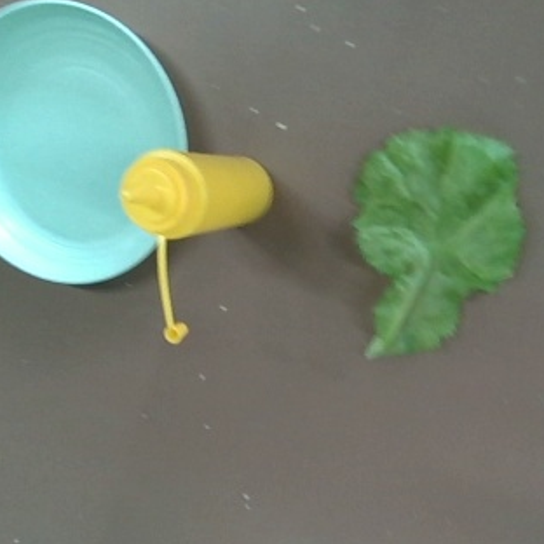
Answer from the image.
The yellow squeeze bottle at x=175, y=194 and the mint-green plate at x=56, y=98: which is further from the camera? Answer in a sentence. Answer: It would be the mint-green plate.
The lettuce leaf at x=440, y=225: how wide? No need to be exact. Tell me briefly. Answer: Looks like 112 mm.
